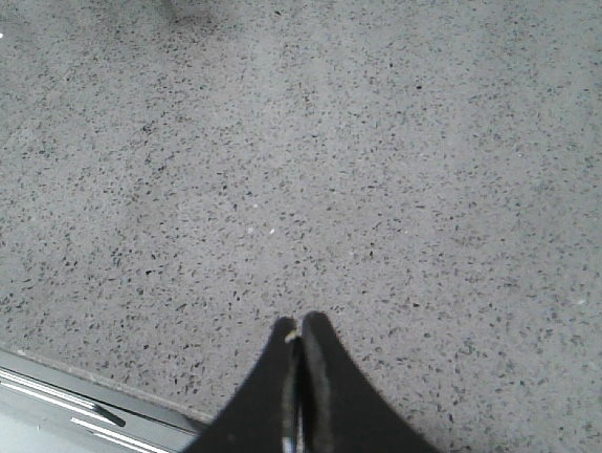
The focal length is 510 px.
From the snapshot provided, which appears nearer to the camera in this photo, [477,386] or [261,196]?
[477,386]

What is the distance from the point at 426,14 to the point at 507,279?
0.21 m

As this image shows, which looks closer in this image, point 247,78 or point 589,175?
point 589,175

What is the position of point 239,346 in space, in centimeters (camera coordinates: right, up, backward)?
(-2.8, -5.4, -23.3)

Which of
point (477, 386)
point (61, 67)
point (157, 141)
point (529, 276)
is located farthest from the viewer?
point (61, 67)

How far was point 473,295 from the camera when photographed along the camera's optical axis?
236 mm

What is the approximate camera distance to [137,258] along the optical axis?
26.6 cm

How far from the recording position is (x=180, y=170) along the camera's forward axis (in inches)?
11.69

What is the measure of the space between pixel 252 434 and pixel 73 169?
275 mm

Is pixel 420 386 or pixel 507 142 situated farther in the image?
pixel 507 142

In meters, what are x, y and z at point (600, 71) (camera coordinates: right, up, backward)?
(0.178, 0.092, -0.307)

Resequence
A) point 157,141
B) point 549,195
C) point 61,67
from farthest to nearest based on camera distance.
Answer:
point 61,67, point 157,141, point 549,195

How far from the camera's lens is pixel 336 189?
10.96 inches

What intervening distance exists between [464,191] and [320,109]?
0.10m

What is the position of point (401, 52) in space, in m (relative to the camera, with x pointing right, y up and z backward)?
(0.066, 0.113, -0.336)

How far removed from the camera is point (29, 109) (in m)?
0.34

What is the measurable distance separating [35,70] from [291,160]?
0.21 m

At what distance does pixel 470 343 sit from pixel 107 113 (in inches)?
10.04

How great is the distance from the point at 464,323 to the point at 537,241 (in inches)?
2.26

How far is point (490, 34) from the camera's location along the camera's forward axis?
33.7cm

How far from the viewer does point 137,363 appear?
0.23 m

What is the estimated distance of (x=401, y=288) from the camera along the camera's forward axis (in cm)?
24.1

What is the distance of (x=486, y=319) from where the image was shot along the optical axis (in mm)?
229
